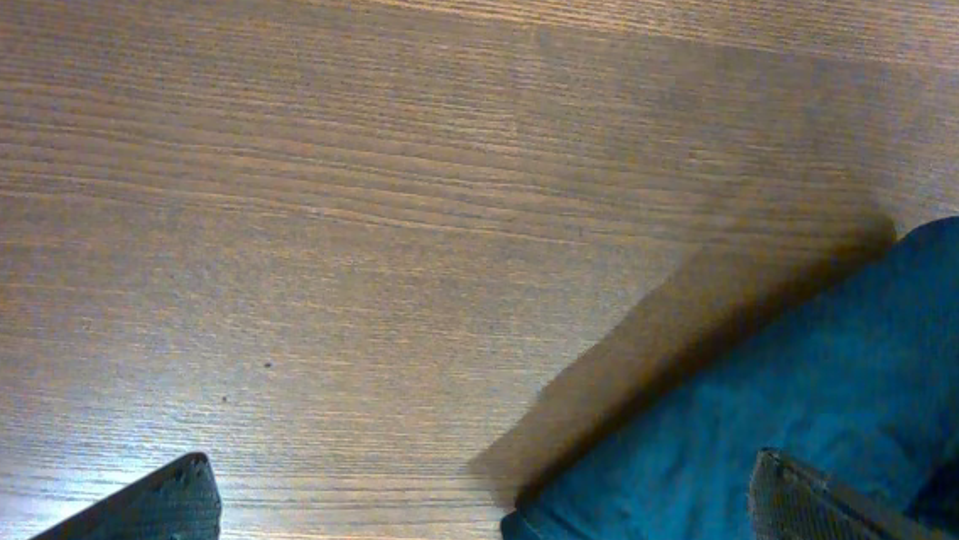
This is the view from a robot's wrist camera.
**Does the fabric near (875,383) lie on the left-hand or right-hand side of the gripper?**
right

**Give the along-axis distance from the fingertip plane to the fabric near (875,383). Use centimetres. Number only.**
14.5

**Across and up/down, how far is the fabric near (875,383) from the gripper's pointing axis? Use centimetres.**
18.7 right, 8.6 down

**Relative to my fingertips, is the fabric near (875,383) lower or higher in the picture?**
higher

